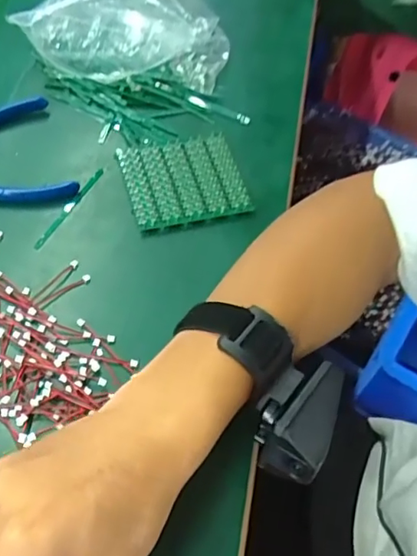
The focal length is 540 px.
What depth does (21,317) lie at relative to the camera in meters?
0.341

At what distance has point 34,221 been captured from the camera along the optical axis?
1.288 feet

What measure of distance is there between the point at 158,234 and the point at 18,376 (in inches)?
5.70

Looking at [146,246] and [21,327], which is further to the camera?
[146,246]

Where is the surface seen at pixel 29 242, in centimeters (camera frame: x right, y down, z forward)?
(-13.1, -2.5, 38.1)

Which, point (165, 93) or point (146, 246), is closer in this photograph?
point (146, 246)

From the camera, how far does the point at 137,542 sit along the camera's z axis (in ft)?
0.726

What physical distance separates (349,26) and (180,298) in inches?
35.02

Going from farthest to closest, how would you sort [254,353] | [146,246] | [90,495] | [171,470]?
[146,246]
[254,353]
[171,470]
[90,495]

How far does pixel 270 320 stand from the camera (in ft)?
0.937

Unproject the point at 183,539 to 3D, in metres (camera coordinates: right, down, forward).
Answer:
(-0.014, 0.142, 0.284)

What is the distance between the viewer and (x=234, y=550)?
284mm

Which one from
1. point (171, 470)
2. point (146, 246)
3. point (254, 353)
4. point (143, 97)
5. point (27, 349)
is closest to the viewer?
point (171, 470)

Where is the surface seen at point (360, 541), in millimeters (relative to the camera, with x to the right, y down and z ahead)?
(126, 220, 451)

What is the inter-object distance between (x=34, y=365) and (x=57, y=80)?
0.277 meters

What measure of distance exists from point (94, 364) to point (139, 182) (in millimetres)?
157

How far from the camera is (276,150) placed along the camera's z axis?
0.458 m

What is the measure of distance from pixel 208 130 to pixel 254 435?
0.266 metres

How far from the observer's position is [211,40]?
19.96 inches

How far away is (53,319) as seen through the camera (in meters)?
0.347

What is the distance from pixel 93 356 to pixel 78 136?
211 mm

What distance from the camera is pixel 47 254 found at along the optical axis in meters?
0.374

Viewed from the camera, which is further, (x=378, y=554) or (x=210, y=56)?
(x=210, y=56)
